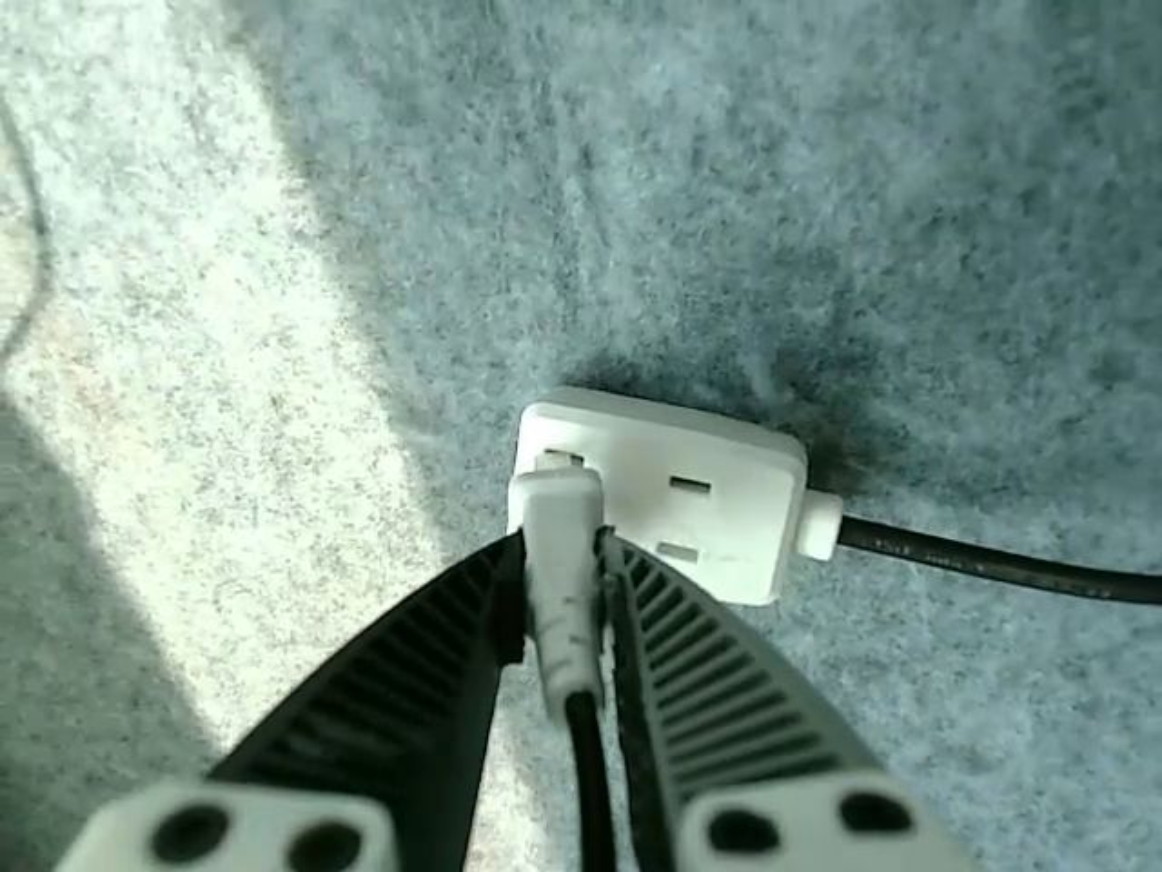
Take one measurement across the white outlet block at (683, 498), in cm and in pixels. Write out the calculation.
Physical span ≈ 6.0 cm
Opposite edges: (515, 456), (834, 536)
Span in pixels = √((834 - 515)² + (536 - 456)²) = 329 px
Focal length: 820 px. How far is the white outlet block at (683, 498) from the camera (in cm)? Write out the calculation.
Distance = focal length · physical span / span in pixels = 820 · 6.0 / 329 = 15.0 cm
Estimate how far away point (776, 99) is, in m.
0.123
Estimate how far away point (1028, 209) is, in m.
0.125
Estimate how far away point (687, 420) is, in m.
0.145
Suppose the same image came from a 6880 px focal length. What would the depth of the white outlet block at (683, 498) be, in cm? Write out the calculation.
Distance = focal length · physical span / span in pixels = 6880 · 6.0 / 329 = 125.5 cm
